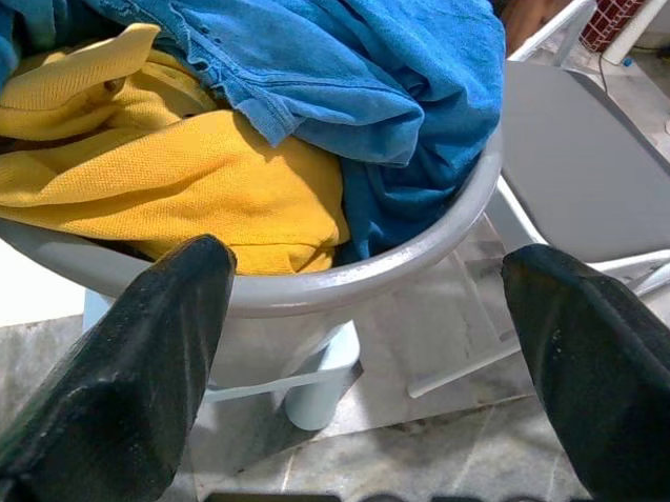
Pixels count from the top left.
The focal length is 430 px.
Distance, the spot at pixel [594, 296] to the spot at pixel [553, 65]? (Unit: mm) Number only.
882
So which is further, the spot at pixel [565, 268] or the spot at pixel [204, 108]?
spot at pixel [204, 108]
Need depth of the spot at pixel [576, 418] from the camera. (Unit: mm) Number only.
75
